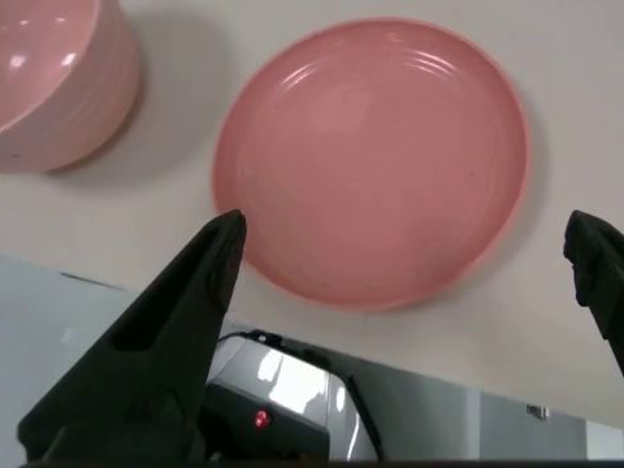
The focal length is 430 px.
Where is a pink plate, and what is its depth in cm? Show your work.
Position in the image: (375, 160)
Opposite edges: (280, 286), (461, 38)
Span in pixels = sqrt((461 - 280)^2 + (286 - 38)^2) = 307 px
Physical span ≈ 17.5 cm
Depth = focal length * physical span / span in pixels = 430 * 17.5 / 307 = 24.5 cm
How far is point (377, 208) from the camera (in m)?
0.245
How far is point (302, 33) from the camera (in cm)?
29.2
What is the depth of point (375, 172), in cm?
25.2
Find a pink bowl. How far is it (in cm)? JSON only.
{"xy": [33, 78], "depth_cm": 30.1}
